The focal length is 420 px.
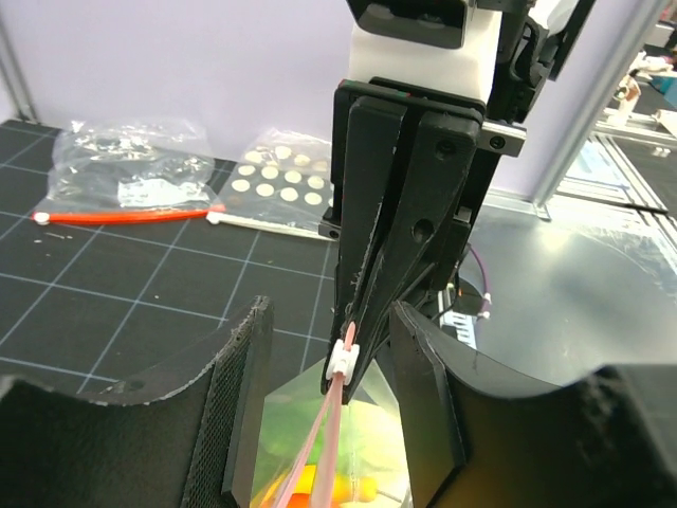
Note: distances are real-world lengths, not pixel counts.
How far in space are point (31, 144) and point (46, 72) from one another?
0.496 feet

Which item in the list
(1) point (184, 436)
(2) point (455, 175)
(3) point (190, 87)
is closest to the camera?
(1) point (184, 436)

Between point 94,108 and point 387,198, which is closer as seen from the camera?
point 387,198

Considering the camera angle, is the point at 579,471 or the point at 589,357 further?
the point at 589,357

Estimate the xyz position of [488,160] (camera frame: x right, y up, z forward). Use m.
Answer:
(0.065, 0.042, 0.180)

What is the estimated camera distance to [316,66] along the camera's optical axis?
691 mm

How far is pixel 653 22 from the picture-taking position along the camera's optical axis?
1.900 feet

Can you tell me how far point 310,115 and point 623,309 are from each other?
600mm

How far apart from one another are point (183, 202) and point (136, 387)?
62.7cm

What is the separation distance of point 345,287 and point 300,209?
20.42 inches

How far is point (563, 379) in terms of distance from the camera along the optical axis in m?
0.512

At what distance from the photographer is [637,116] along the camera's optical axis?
1.191 metres

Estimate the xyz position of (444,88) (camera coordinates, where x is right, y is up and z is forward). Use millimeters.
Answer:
(42, 67, 165)

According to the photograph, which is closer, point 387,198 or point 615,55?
point 387,198

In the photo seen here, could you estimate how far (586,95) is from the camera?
0.670 metres

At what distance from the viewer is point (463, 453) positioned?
68 millimetres

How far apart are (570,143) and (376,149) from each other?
27.13 inches

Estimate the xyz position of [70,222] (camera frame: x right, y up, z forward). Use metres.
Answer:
(-0.385, 0.048, 0.588)

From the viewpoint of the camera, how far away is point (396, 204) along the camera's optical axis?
17.5 cm

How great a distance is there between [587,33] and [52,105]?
948 mm

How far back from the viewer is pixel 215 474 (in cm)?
8.0

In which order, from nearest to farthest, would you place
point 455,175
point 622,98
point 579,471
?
1. point 579,471
2. point 455,175
3. point 622,98

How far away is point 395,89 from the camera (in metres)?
0.169
